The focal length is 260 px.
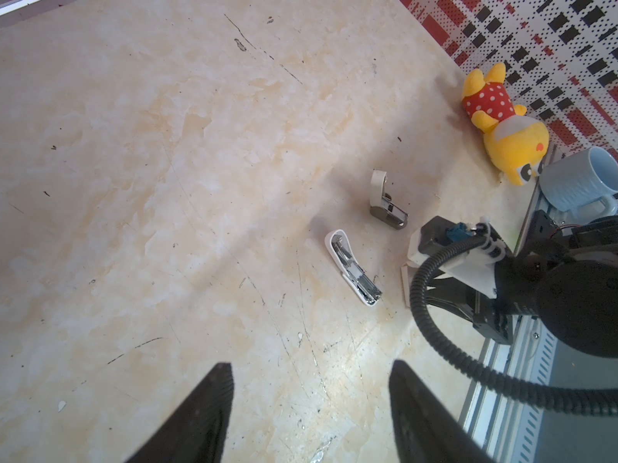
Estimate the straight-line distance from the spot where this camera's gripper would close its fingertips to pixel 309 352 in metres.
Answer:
0.234

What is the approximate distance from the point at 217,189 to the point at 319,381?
0.809 feet

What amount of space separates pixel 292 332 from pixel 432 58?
0.566m

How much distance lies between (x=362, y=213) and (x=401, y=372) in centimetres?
30.9

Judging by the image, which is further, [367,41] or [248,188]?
[367,41]

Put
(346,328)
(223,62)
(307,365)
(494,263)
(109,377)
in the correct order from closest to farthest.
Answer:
(109,377) < (494,263) < (307,365) < (346,328) < (223,62)

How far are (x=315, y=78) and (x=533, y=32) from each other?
46.3 centimetres

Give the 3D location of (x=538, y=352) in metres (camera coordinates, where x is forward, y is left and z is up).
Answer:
(0.430, -0.380, -0.187)

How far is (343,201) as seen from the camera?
379mm

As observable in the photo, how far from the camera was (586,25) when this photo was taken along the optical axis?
1.508 feet

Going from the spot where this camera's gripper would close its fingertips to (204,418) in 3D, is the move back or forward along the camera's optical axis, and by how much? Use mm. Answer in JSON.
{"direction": "back", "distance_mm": 23}

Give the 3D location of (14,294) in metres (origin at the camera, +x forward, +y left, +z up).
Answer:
(0.239, 0.266, -0.053)

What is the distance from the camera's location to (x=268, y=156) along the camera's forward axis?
0.355 meters

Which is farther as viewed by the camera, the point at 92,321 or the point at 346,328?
the point at 346,328

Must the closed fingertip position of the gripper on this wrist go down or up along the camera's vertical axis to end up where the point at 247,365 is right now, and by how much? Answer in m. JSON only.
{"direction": "down", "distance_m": 0.087}

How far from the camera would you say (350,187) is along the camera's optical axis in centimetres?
38.8

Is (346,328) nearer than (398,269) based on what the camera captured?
Yes

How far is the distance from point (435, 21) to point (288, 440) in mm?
790

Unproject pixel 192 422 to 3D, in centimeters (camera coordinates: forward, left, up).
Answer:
(6.7, 2.9, -4.5)

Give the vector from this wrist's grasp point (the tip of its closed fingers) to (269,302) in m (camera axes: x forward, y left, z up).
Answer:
(0.216, 0.046, -0.029)

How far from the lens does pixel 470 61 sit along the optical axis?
601mm

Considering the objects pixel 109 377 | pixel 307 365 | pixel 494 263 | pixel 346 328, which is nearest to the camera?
pixel 109 377

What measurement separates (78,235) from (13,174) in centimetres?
8.2

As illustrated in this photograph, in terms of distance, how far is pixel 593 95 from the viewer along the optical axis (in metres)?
0.516

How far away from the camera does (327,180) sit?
1.238ft

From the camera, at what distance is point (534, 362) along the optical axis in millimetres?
423

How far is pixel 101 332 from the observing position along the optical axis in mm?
253
